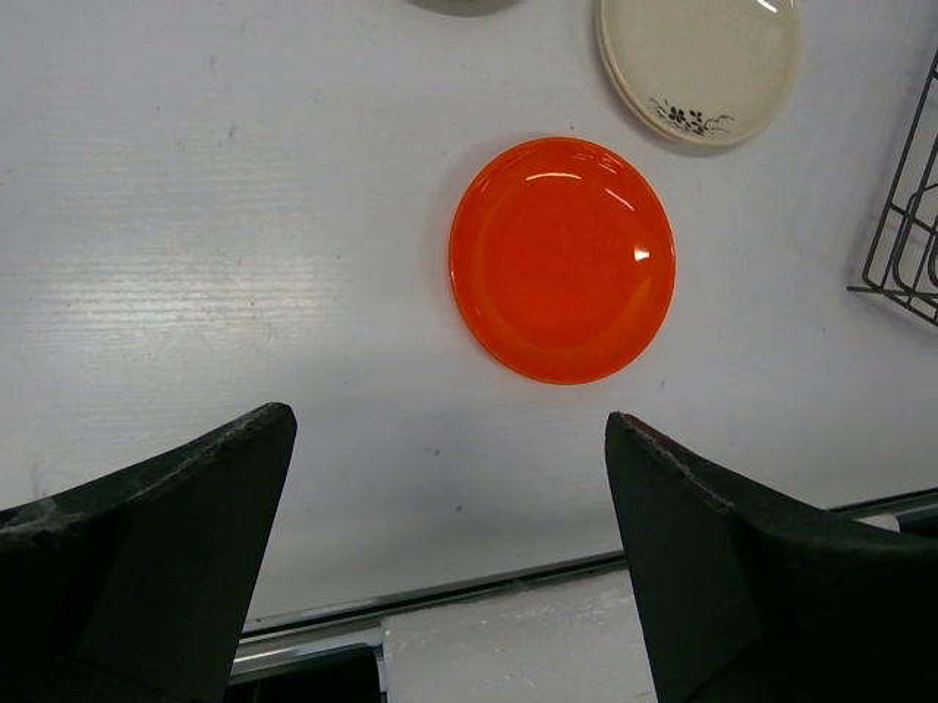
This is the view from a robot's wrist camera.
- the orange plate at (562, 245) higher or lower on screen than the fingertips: Higher
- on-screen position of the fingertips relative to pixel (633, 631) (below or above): Above
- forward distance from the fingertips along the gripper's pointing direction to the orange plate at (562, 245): 7.9 inches
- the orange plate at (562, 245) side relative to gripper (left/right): Right
